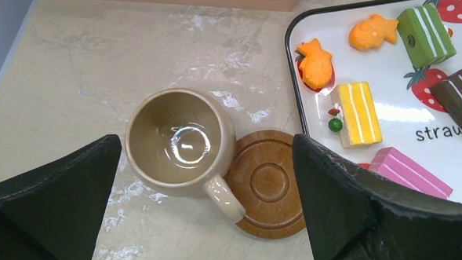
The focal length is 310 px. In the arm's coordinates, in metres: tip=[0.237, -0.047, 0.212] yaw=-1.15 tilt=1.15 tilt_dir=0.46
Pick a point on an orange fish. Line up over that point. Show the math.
Orange fish: pixel (369, 34)
Spot straight below the gripper: (219, 162)
Offset right in the picture: about 0.167 m
Offset up in the picture: about 0.148 m
Picture right, in the arm's axes = (cos(yaw), sin(yaw)) = (cos(-1.15), sin(-1.15)) = (0.408, -0.913)
Picture up, in the arm's axes = (-sin(yaw), cos(yaw)) = (0.913, 0.408)
Move = offset right * picture right + offset up * picture up = 0.167 * (0.408, -0.913) + 0.148 * (0.913, 0.408) = (0.203, -0.092) m
New position = tip + move = (0.237, -0.047) + (0.203, -0.092) = (0.440, -0.139) m
Distance to move = sqrt(0.203^2 + (-0.092)^2) = 0.223 m
Already lined up (within 0.02 m)? 0.223 >= 0.02, so no
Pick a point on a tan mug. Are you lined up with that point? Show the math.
Tan mug: pixel (180, 134)
Spot straight below the gripper: (219, 162)
Offset right in the picture: about -0.047 m
Offset up in the picture: about 0.036 m
Picture right, in the arm's axes = (cos(yaw), sin(yaw)) = (cos(-1.15), sin(-1.15)) = (0.408, -0.913)
Picture up, in the arm's axes = (-sin(yaw), cos(yaw)) = (0.913, 0.408)
Move = offset right * picture right + offset up * picture up = -0.047 * (0.408, -0.913) + 0.036 * (0.913, 0.408) = (0.014, 0.058) m
New position = tip + move = (0.237, -0.047) + (0.014, 0.058) = (0.251, 0.011) m
Distance to move = sqrt(0.014^2 + 0.058^2) = 0.060 m
Lined up (within 0.02 m)? 0.060 >= 0.02, so no
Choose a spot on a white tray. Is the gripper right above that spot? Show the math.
White tray: pixel (405, 118)
Spot straight below the gripper: (219, 162)
Offset right in the picture: about 0.200 m
Offset up in the picture: about 0.054 m
Picture right, in the arm's axes = (cos(yaw), sin(yaw)) = (cos(-1.15), sin(-1.15)) = (0.408, -0.913)
Picture up, in the arm's axes = (-sin(yaw), cos(yaw)) = (0.913, 0.408)
Move = offset right * picture right + offset up * picture up = 0.200 * (0.408, -0.913) + 0.054 * (0.913, 0.408) = (0.131, -0.161) m
New position = tip + move = (0.237, -0.047) + (0.131, -0.161) = (0.368, -0.208) m
Distance to move = sqrt(0.131^2 + (-0.161)^2) = 0.208 m
Lined up (within 0.02 m)? 0.208 >= 0.02, so no
